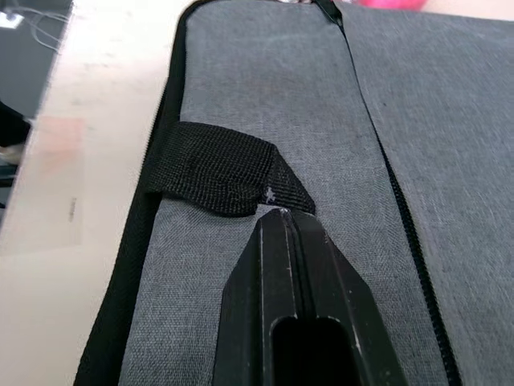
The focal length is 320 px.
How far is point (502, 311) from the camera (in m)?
0.078
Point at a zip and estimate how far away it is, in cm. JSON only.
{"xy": [439, 329], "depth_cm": 7.7}
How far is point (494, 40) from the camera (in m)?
0.143
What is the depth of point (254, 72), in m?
0.131
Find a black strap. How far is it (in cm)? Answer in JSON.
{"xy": [222, 169], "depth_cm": 10.3}
